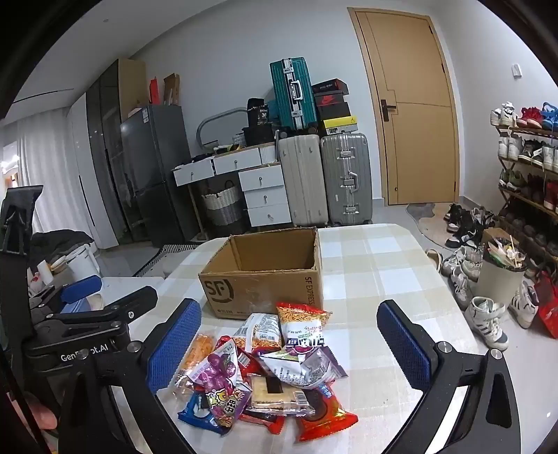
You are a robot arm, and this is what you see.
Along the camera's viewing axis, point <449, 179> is 2.0 m out.
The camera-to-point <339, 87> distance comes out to 1.5 m.
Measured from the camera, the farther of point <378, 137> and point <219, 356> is point <378, 137>.
